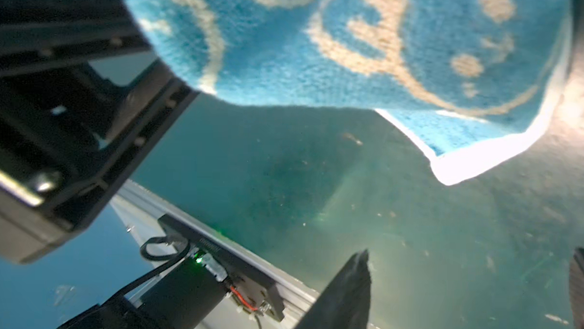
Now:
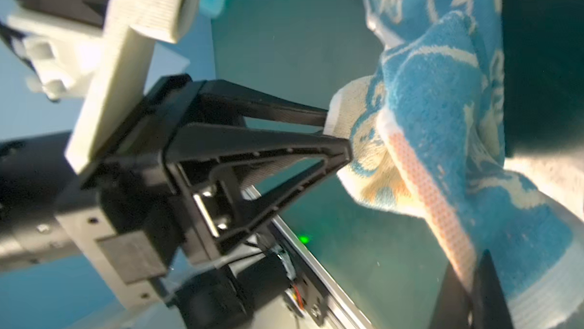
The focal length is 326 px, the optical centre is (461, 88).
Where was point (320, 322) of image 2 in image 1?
[276, 316]
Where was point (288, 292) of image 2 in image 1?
[228, 296]
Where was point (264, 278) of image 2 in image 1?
[186, 292]
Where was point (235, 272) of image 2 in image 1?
[136, 298]
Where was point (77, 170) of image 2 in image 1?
out of view
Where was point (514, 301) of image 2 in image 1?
moved
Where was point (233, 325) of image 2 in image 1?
out of view
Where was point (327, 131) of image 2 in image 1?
moved
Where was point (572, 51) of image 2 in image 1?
out of view
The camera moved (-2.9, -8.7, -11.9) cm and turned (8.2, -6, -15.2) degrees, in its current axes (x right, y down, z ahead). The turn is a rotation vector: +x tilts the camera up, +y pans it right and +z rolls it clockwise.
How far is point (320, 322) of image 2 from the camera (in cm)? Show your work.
In image 1: (276, 316)
Lens distortion: small, but non-square pixels can throw off triangulation
Estimated depth ≈ 48.0 cm
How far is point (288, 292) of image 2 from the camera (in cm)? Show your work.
In image 1: (228, 296)
Lens distortion: small, but non-square pixels can throw off triangulation
Estimated depth ≈ 52.4 cm
